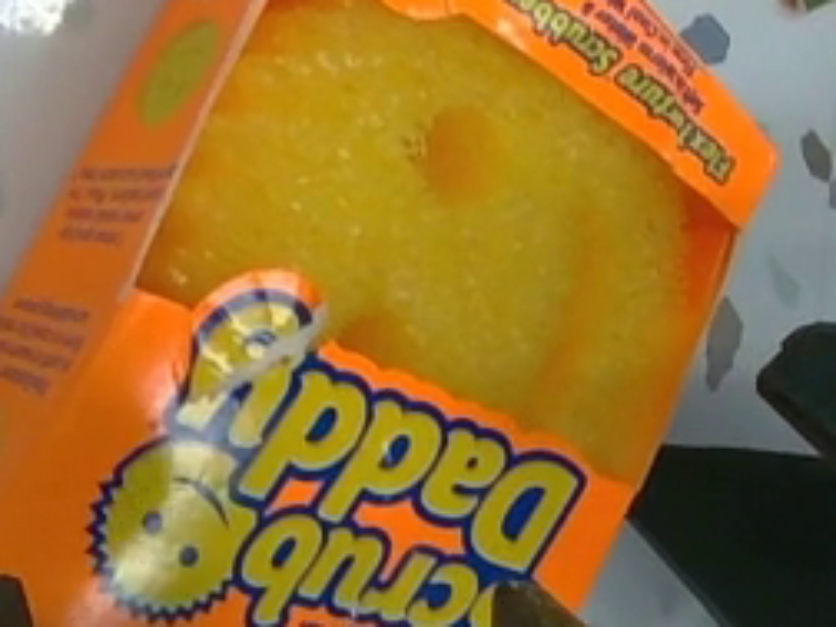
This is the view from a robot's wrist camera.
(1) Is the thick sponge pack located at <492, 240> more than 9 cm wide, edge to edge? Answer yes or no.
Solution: no
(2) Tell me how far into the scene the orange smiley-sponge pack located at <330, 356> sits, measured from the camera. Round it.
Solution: 19 cm
